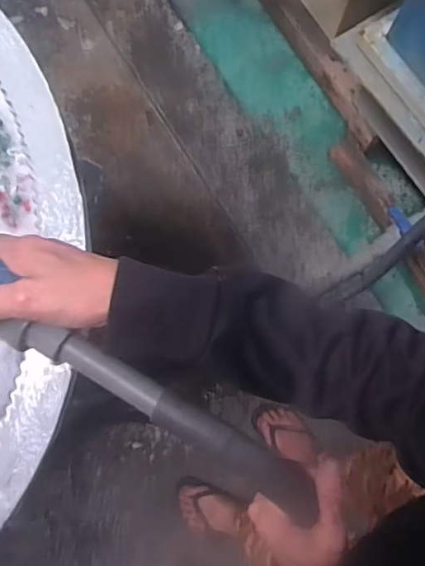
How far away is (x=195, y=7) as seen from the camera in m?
1.698

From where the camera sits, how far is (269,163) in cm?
142.6

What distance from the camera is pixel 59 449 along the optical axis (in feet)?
4.375

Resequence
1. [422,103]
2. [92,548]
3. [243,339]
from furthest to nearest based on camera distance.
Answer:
[92,548] > [422,103] > [243,339]

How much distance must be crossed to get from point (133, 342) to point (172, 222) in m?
1.125

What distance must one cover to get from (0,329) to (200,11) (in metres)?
1.659

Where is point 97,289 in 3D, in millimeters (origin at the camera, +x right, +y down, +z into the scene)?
(-69, 4, 309)

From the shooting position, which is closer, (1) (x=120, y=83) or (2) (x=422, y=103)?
(2) (x=422, y=103)

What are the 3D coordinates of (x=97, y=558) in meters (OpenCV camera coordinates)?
(-0.285, 0.684, 1.328)

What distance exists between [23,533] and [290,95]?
148.8cm

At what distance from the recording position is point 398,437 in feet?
1.115

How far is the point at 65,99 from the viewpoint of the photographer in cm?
150.7

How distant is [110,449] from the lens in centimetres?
135.7

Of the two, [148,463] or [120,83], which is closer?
[148,463]

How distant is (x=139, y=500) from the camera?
4.430 ft

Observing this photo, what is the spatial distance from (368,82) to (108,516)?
1.248m

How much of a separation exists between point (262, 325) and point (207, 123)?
122.6 centimetres

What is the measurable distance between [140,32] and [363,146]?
0.745m

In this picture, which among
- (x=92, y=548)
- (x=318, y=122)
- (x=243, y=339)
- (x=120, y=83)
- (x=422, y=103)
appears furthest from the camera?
(x=318, y=122)

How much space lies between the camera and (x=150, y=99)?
149.6cm

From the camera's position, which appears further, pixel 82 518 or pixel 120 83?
pixel 120 83

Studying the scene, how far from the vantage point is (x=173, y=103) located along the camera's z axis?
147.0cm

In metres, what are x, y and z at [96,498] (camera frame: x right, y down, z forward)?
(-0.296, 0.544, 1.348)
